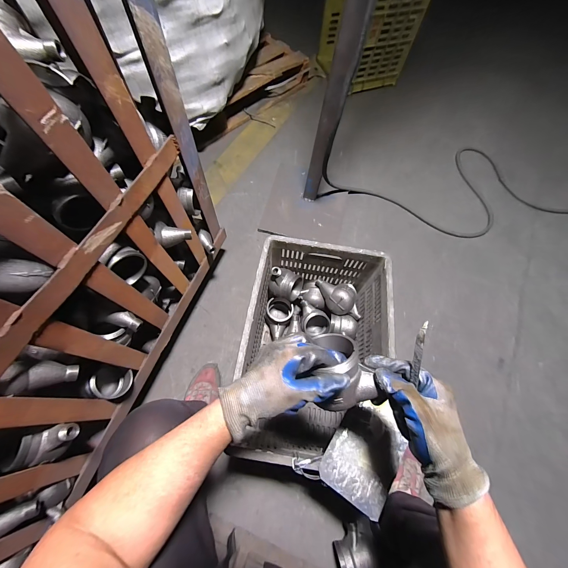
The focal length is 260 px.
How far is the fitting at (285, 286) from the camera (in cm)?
75.5
